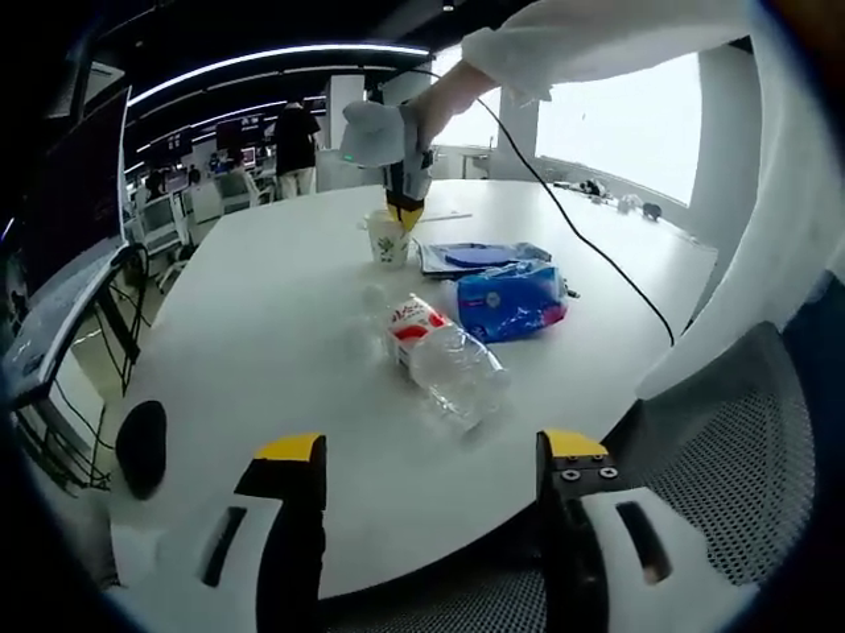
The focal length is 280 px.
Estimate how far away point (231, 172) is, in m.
1.863
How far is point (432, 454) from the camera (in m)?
0.189
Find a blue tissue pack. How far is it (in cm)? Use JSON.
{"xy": [508, 302], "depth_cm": 31.2}
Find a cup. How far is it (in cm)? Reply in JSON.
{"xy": [388, 236], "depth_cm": 39.1}
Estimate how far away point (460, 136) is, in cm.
345.3
